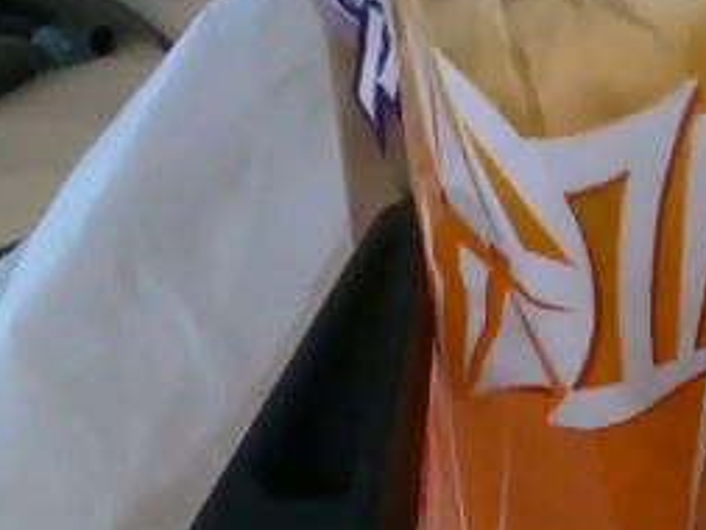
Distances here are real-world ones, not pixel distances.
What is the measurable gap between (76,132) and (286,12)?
11.65 inches

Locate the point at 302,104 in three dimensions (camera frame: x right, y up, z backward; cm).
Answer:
(-1.0, 3.6, -21.3)

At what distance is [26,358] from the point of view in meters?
0.172

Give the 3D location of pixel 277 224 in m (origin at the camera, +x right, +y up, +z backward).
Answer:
(-0.016, 0.009, -0.221)

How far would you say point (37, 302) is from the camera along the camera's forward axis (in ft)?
0.578

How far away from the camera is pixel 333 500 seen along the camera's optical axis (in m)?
0.085

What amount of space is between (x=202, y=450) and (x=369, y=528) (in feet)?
0.467

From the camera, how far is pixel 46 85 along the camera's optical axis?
21.55 inches

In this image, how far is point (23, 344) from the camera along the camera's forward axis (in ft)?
0.567

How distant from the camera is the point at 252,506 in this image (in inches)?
3.34

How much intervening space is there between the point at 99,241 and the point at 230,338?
4.4cm

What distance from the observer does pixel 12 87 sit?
1.776 ft

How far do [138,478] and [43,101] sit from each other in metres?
0.373

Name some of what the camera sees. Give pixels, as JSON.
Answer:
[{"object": "orange-labelled bottle", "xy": [634, 177]}]

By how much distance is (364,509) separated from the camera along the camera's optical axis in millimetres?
83
